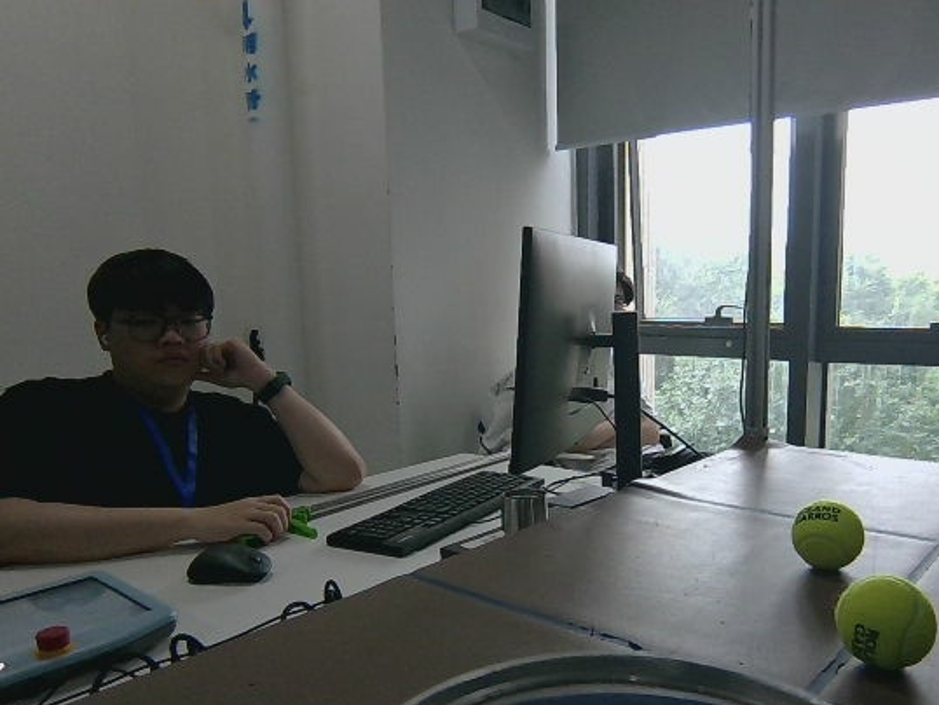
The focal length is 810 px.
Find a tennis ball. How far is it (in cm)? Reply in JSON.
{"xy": [885, 620], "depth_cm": 56.7}
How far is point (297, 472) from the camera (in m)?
1.524
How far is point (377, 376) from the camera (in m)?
2.402
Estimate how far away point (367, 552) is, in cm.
116.6
